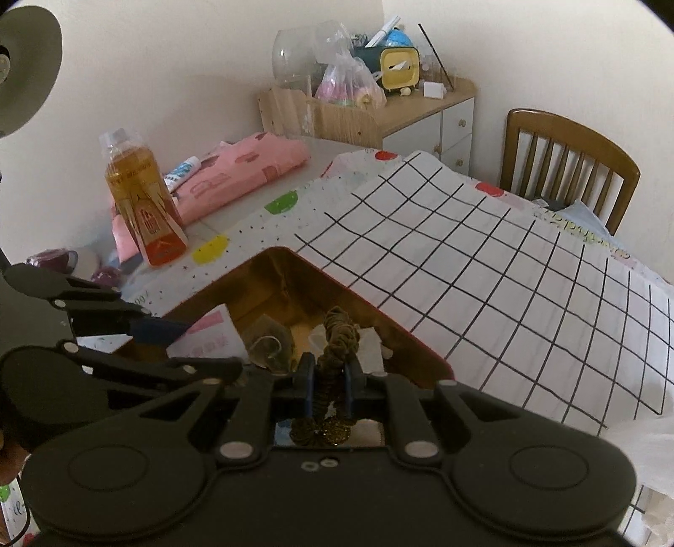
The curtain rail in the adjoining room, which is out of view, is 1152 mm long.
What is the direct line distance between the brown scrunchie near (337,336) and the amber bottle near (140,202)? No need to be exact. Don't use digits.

twenty-nine centimetres

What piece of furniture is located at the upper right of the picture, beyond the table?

A wooden chair

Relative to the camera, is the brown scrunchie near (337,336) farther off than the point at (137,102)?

no

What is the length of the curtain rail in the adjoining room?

The curtain rail is 1152 mm long.

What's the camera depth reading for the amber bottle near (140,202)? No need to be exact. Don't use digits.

thirty centimetres

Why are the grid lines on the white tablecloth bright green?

The grid lines are black, not green.

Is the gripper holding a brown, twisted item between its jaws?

Yes, the gripper is holding a brown, twisted item.

